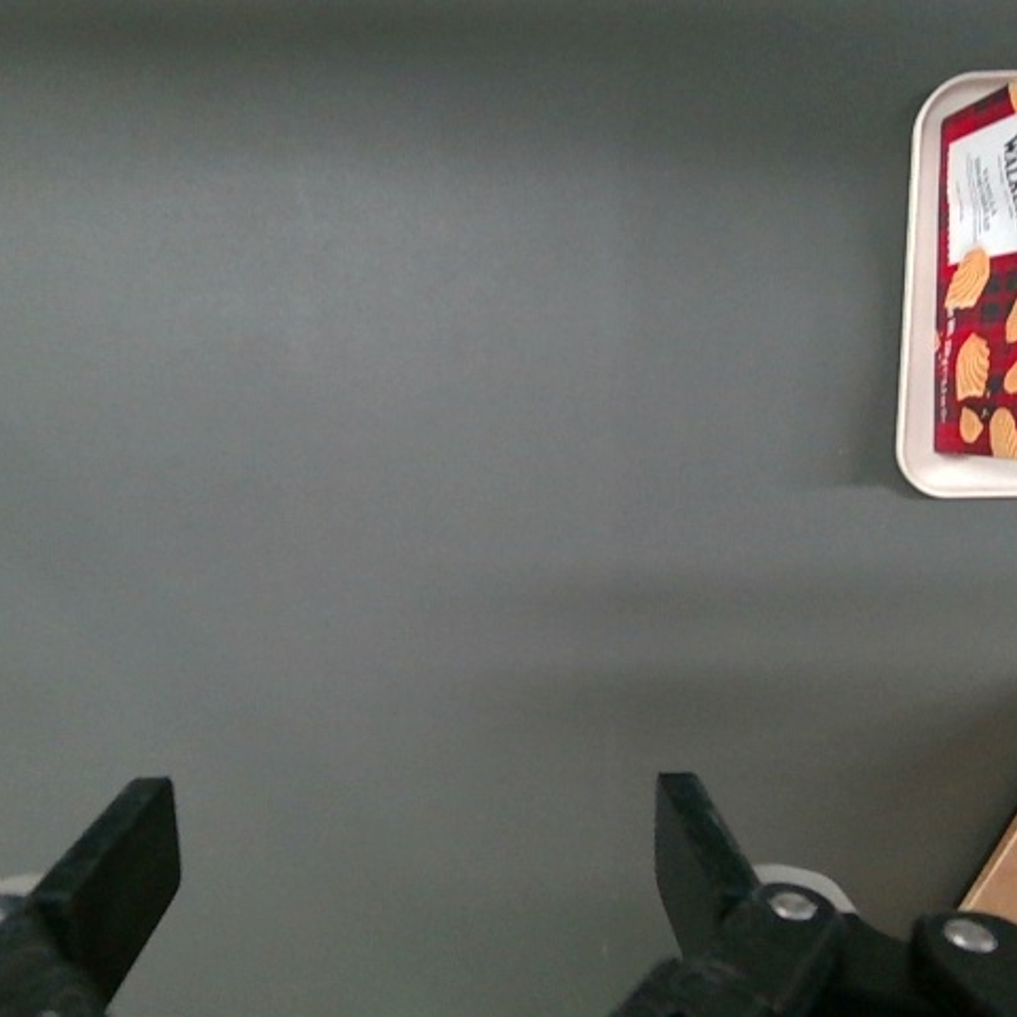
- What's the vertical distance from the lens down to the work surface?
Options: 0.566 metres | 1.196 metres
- 0.566 metres
